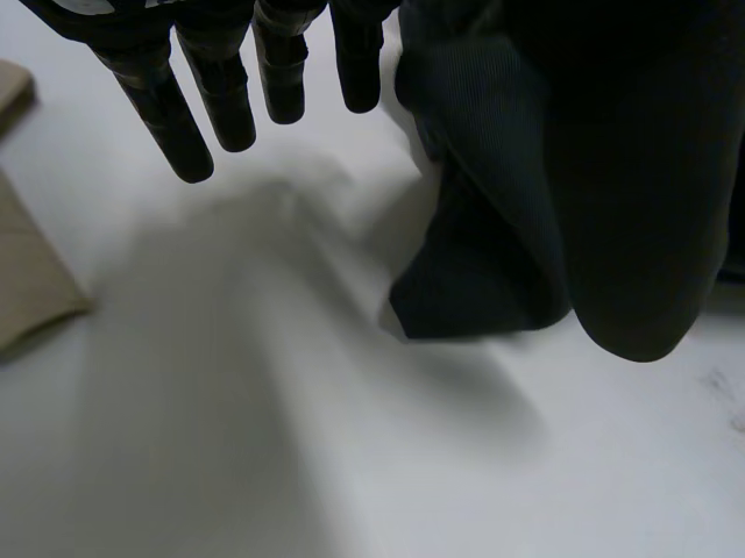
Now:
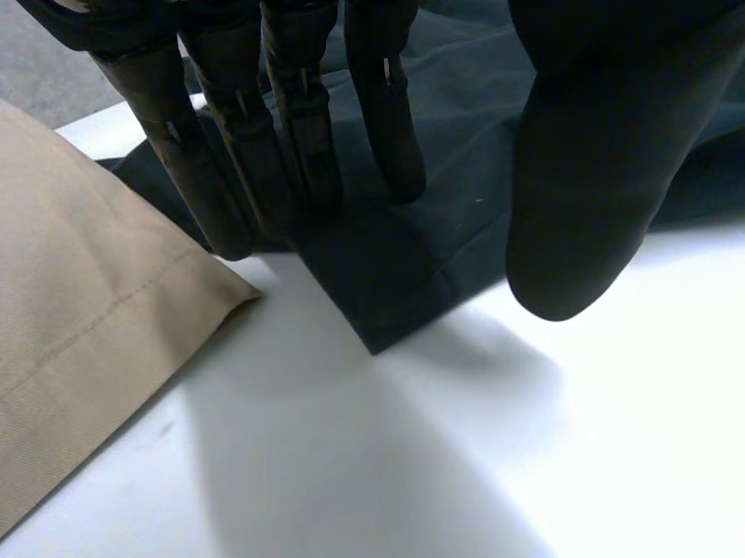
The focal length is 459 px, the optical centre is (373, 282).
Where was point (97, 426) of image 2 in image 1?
out of view
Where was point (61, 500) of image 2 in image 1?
out of view
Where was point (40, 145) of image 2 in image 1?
out of view
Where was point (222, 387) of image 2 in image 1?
out of view
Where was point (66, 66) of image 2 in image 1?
out of view
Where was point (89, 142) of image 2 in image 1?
out of view
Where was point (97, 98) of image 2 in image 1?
out of view
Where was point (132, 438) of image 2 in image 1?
out of view
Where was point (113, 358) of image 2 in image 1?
out of view
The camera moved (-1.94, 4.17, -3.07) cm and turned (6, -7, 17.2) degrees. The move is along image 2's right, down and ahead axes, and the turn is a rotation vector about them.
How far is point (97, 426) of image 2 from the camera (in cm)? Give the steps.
Match in image 1: out of view, so can't triangulate
Estimated depth ≈ 14.5 cm
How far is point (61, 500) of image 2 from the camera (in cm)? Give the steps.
Match in image 1: out of view, so can't triangulate
Estimated depth ≈ 13.4 cm
